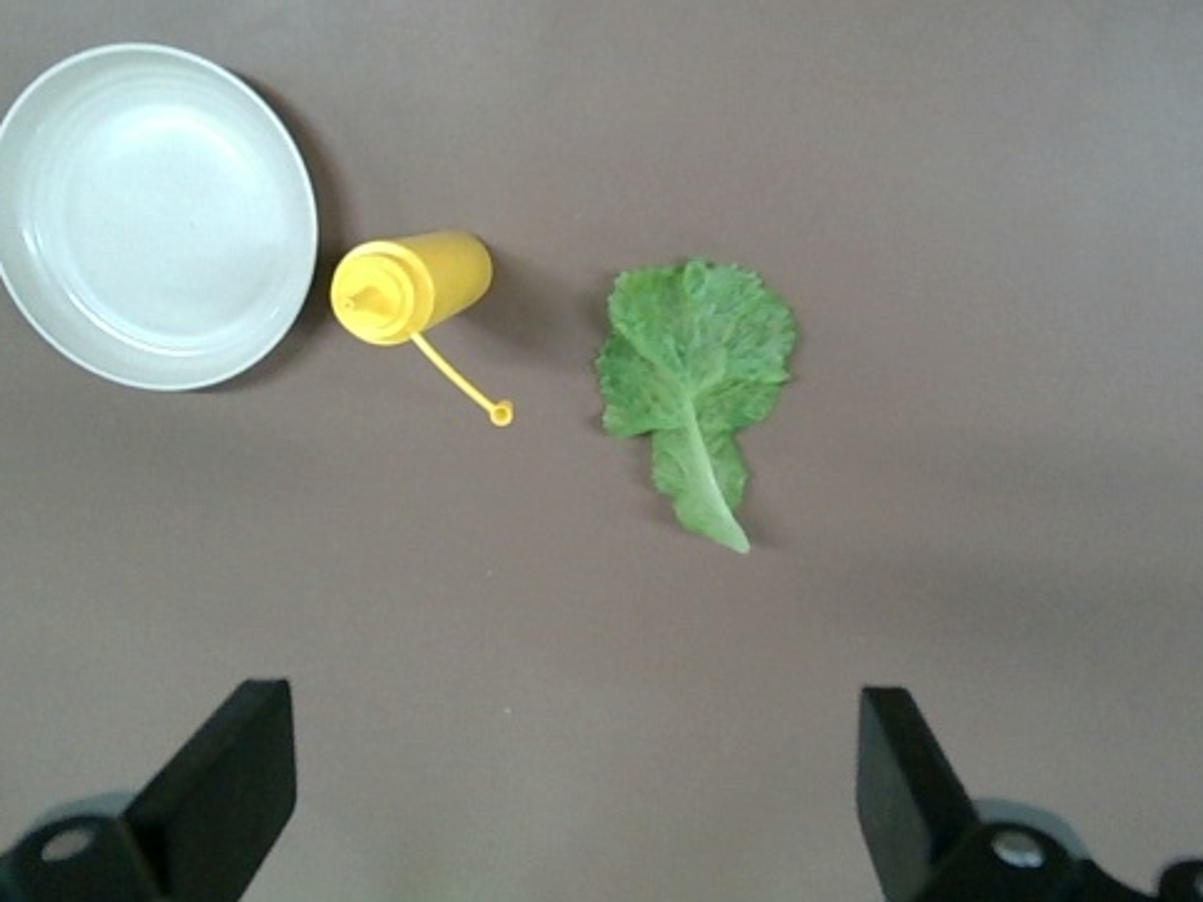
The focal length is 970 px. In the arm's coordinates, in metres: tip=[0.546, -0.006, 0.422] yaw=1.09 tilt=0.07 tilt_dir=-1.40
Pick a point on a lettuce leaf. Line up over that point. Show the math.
Lettuce leaf: pixel (701, 342)
Going straight down, the gripper lands at: (661, 351)
Error right in the picture ≈ 0.023 m
Error up in the picture ≈ 0.004 m
Picture right, in the arm's axes = (cos(yaw), sin(yaw)) = (cos(1.09), sin(1.09)) = (0.462, 0.887)
Picture up, in the arm's axes = (-sin(yaw), cos(yaw)) = (-0.887, 0.462)
Move = error right × picture right + error up × picture up = 0.023 × (0.462, 0.887) + 0.004 × (-0.887, 0.462) = (0.007, 0.022) m
Goal = tip + move = (0.546, -0.006) + (0.007, 0.022) = (0.553, 0.016) m
Distance to move = √(0.007² + 0.022²) = 0.023 m
Lined up already (within 0.02 m)? 0.023 ≥ 0.02, so no
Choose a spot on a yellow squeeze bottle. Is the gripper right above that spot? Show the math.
Yellow squeeze bottle: pixel (402, 285)
Going straight down, the gripper lands at: (661, 351)
Error right in the picture ≈ -0.114 m
Error up in the picture ≈ 0.049 m
Picture right, in the arm's axes = (cos(yaw), sin(yaw)) = (cos(1.09), sin(1.09)) = (0.462, 0.887)
Picture up, in the arm's axes = (-sin(yaw), cos(yaw)) = (-0.887, 0.462)
Move = error right × picture right + error up × picture up = -0.114 × (0.462, 0.887) + 0.049 × (-0.887, 0.462) = (-0.096, -0.078) m
Goal = tip + move = (0.546, -0.006) + (-0.096, -0.078) = (0.450, -0.084) m
Distance to move = √((-0.096)² + (-0.078)²) = 0.124 m
Lined up (within 0.02 m)? 0.124 ≥ 0.02, so no
